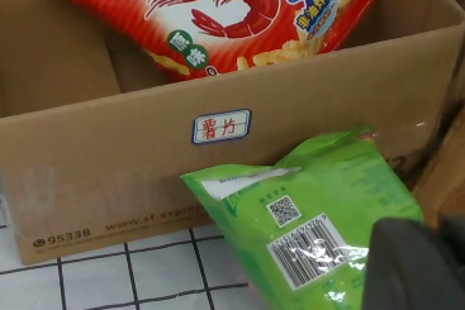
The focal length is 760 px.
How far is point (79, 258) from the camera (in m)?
0.547
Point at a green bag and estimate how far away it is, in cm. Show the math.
Pixel: (295, 235)
Edge pixels: (256, 286), (405, 188)
Size in pixels = √((405 − 256)² + (286 − 188)²) = 178 px
Actual size ≈ 10.3 cm
Depth = focal length × actual size / size in pixels = 760 × 10.3 / 178 = 44.0 cm
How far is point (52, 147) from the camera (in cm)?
45.9
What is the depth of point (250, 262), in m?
0.446
